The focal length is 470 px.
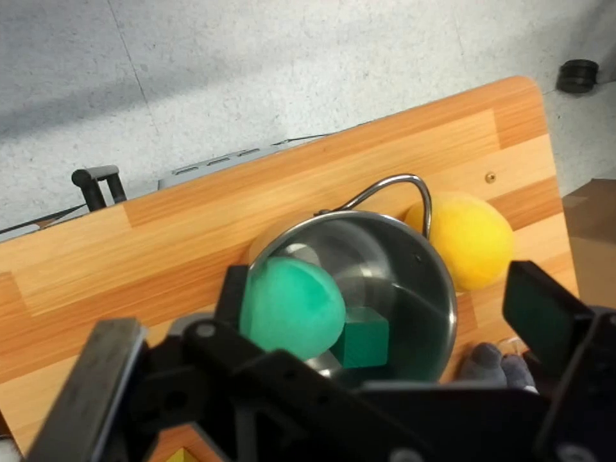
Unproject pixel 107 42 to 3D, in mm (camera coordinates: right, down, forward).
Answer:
(-322, -302, 756)

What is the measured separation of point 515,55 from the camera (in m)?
0.932

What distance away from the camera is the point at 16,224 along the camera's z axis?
2.514ft

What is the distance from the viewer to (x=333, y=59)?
85.0cm

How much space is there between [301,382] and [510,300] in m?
0.099

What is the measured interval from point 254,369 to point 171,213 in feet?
0.637

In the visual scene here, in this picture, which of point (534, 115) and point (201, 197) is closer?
point (201, 197)

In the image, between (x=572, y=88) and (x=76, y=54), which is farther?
(x=572, y=88)

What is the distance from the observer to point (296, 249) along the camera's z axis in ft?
0.896

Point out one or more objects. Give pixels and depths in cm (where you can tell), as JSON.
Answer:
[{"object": "flat orange-brown wooden countertop", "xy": [171, 256], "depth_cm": 28.3}, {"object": "round green cloth-like plushie", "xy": [296, 307]}]

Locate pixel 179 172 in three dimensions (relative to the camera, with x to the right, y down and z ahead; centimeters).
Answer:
(-22.2, -10.1, 81.2)

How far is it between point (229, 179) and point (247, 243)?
0.134 ft

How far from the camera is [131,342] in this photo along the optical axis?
3.87 inches

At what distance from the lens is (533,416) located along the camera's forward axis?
92mm

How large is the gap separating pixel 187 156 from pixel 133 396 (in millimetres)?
762

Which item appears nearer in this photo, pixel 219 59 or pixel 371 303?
pixel 371 303

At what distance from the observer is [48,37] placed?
734 millimetres

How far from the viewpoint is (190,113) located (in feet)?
2.642
